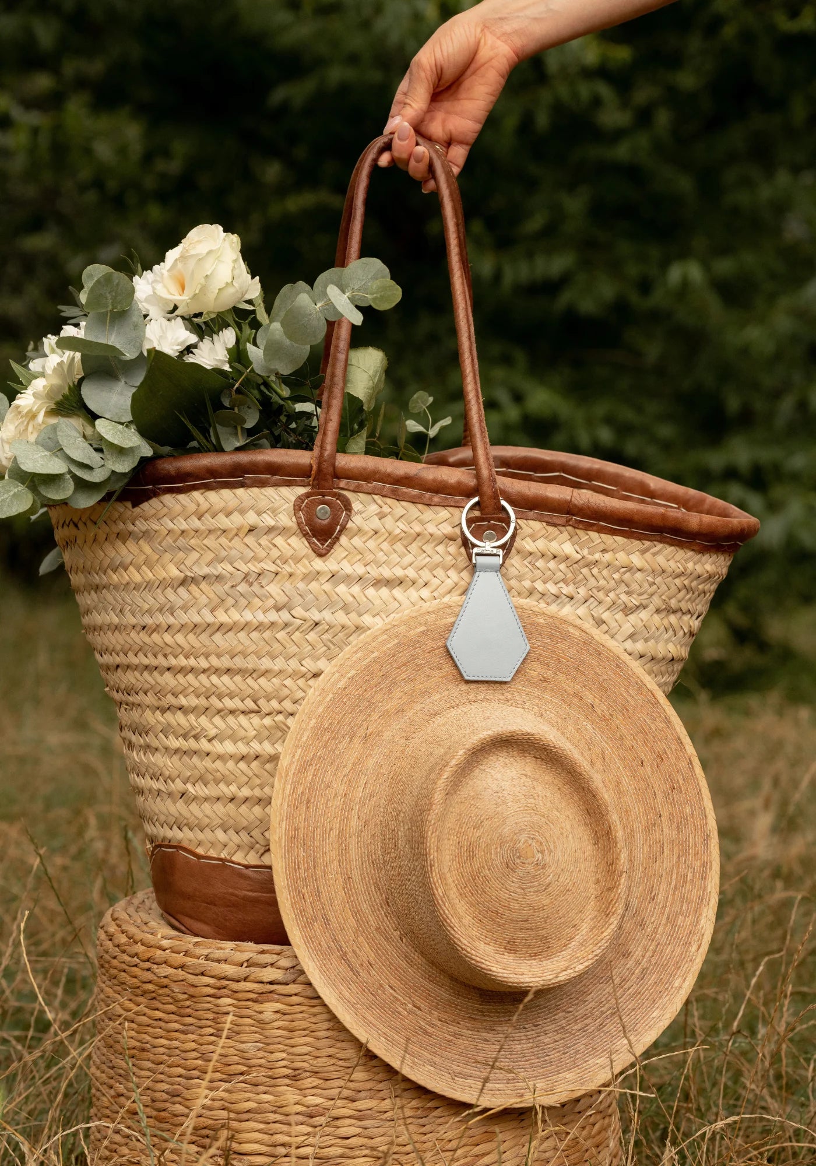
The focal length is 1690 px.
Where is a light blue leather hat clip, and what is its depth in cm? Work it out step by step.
Location: (487, 612)
Endpoints: (473, 498), (487, 677)
Size in pixels = √((487 - 473)² + (677 - 498)²) = 180 px
Actual size ≈ 12.8 cm
Distance = focal length · actual size / size in pixels = 1690 · 12.8 / 180 = 120.2 cm
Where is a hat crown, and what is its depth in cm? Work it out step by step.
Location: (512, 852)
Endpoints: (488, 705), (535, 987)
Size in pixels = √((535 - 488)² + (987 - 705)²) = 286 px
Actual size ≈ 19.6 cm
Distance = focal length · actual size / size in pixels = 1690 · 19.6 / 286 = 115.8 cm
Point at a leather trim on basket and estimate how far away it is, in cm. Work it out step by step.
Location: (456, 483)
Endpoints: (148, 464), (754, 520)
Size in pixels = √((754 - 148)² + (520 - 464)²) = 609 px
Actual size ≈ 44.5 cm
Distance = focal length · actual size / size in pixels = 1690 · 44.5 / 609 = 123.5 cm
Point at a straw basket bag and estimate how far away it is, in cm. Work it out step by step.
Location: (331, 575)
Endpoints: (121, 715), (587, 458)
Size in pixels = √((587 - 121)² + (715 - 458)²) = 532 px
Actual size ≈ 38.8 cm
Distance = focal length · actual size / size in pixels = 1690 · 38.8 / 532 = 123.3 cm
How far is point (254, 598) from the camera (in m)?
1.208
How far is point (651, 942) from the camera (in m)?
1.227
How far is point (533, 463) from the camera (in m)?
1.418
